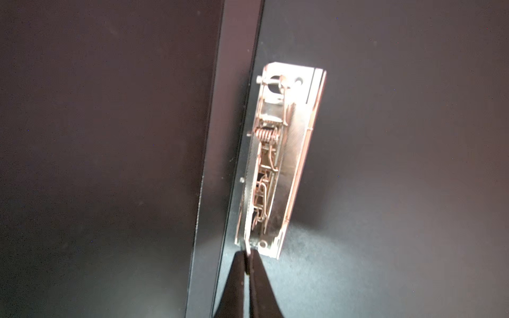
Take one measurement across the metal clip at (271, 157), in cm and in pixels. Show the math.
Real span ≈ 2.8 cm
Edges: (249, 152), (303, 165)
Span in pixels = sqrt((303 - 249)^2 + (165 - 152)^2) = 56 px
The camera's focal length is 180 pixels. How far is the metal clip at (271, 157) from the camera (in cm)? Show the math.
Distance = focal length * real span / span in pixels = 180 * 2.8 / 56 = 9.0 cm
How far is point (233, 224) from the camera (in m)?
0.109
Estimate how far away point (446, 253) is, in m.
0.093
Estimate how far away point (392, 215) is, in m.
0.092
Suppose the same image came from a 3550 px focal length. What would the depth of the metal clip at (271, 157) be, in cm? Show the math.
Distance = focal length * real span / span in pixels = 3550 * 2.8 / 56 = 177.5 cm
